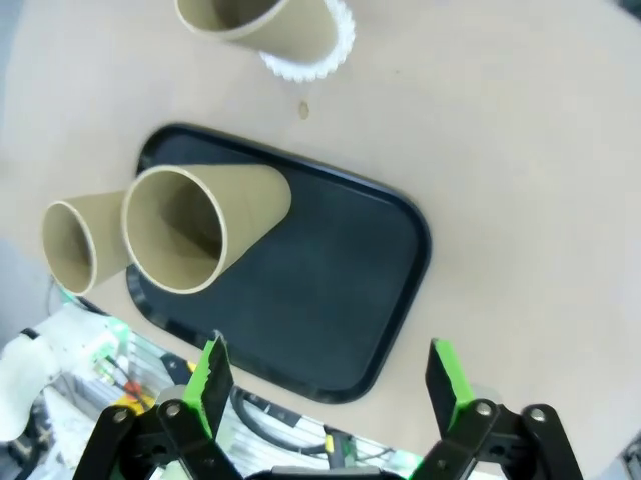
the surface at (283, 125) distance from viewpoint:
34.1 centimeters
estimated depth of the black rounded-square tray at pixel (331, 290):
37.5 centimeters
the scalloped white paper doily at pixel (305, 67) depth:
31.8 centimeters
distance to the surface at (54, 179) minus distance to the surface at (354, 67):
12.6 centimeters
deeper object, the surface at (223, 47) vs the surface at (319, 363):
the surface at (319, 363)
the surface at (138, 18) depth:
33.7 centimeters
range the black rounded-square tray at pixel (331, 290) to the surface at (354, 67):
22.3 centimeters
measured depth of the surface at (509, 400):
36.9 centimeters
